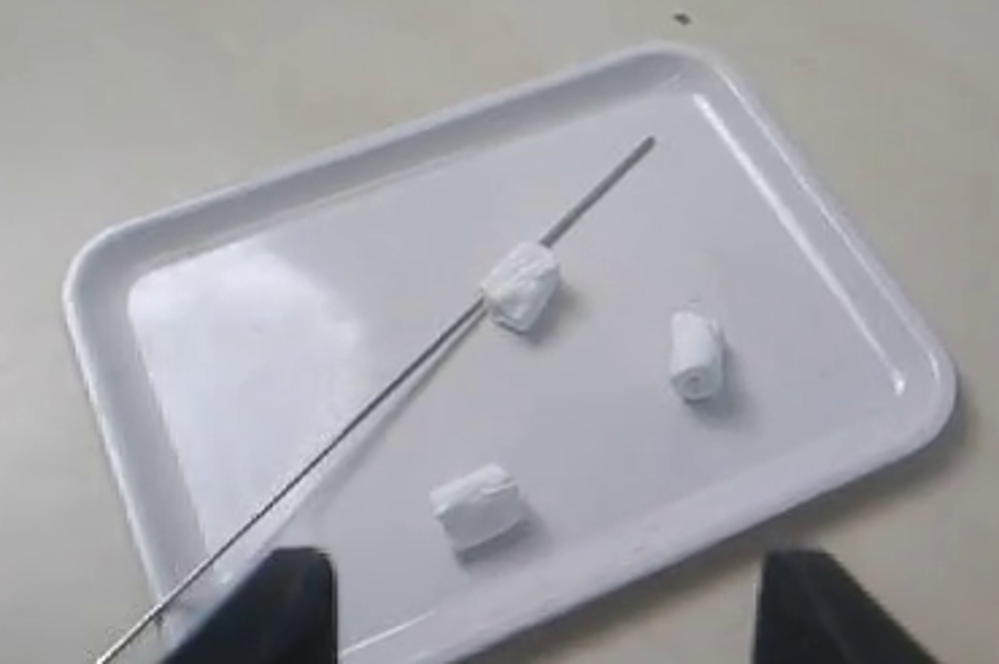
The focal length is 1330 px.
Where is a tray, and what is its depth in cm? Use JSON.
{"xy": [238, 317], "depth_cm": 47.3}
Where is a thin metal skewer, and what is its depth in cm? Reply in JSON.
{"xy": [465, 319], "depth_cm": 47.2}
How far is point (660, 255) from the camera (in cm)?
48.7
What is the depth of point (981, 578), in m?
0.414
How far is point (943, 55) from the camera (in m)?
0.546
